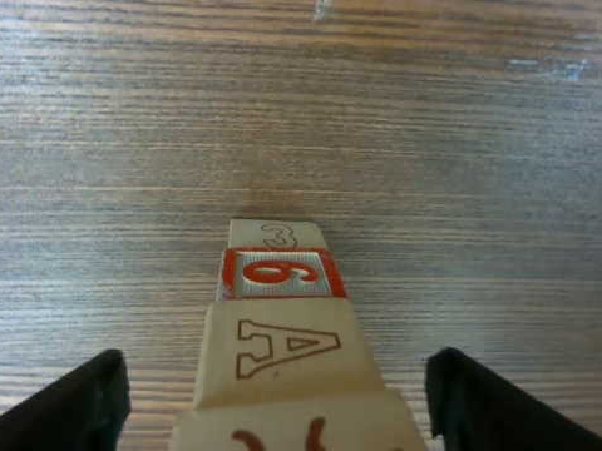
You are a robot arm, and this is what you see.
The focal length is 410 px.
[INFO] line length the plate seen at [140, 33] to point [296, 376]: Plate not visible.
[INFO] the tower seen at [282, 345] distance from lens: 7.2 cm.
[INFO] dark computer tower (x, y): Dark computer tower not visible.
